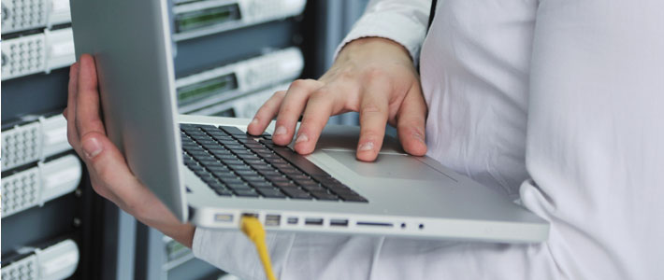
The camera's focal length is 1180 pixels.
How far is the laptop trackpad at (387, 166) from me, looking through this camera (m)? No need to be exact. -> The camera is 0.90 meters from the laptop trackpad at (387, 166).
